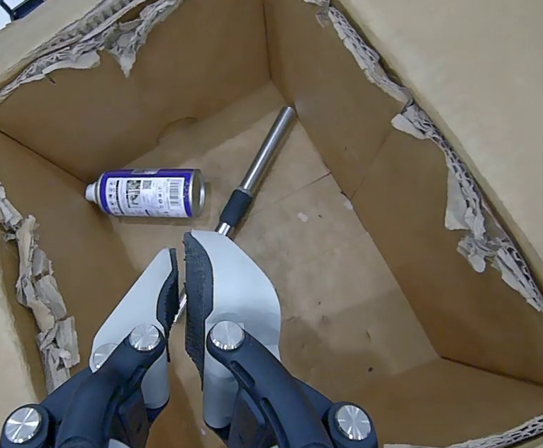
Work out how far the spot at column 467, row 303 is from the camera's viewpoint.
20.1 cm.
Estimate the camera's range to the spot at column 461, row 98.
15.8 cm.
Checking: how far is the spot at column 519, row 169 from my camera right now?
14.8 cm.
